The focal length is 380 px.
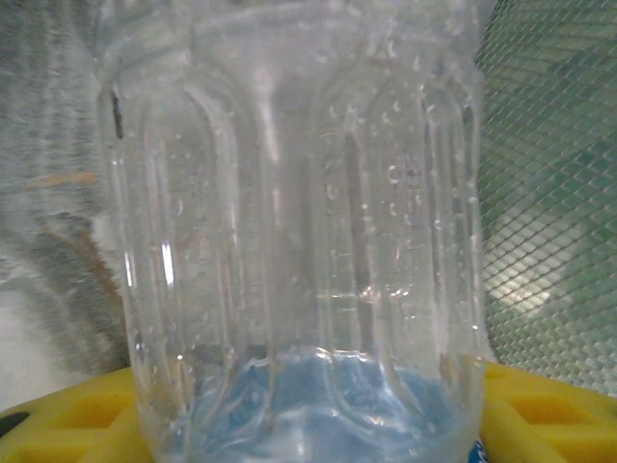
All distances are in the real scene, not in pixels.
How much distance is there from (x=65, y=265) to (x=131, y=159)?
2.8cm

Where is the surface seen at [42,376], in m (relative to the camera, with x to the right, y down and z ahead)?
(-0.058, 0.031, 0.080)

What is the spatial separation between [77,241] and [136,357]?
0.096 feet

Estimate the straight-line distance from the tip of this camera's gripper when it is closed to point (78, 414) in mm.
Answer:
51

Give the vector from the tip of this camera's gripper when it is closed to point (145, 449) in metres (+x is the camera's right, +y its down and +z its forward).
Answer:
(-0.030, 0.003, -0.028)

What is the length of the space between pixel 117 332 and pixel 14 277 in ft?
0.077

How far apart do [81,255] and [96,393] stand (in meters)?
0.030

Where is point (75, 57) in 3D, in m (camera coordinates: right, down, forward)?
(-0.053, -0.039, 0.083)

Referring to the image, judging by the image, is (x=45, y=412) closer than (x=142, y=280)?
Yes

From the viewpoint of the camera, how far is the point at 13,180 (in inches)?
3.05

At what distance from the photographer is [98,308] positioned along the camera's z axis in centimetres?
8.5

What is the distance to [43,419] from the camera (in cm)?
6.3

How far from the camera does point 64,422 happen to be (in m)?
0.065

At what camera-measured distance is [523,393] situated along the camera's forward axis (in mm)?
69

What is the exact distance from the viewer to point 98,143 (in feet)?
0.279

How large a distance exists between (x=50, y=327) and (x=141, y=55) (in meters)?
0.065

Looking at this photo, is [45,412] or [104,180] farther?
[104,180]

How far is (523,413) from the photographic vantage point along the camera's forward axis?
66mm

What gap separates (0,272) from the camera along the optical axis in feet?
0.251

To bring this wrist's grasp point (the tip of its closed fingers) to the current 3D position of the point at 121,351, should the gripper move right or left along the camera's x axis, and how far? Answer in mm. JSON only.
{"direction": "left", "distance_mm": 46}

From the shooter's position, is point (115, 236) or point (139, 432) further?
point (115, 236)

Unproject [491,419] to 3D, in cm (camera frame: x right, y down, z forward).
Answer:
(3.0, 3.2, 6.4)

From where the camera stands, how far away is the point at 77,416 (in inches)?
2.72
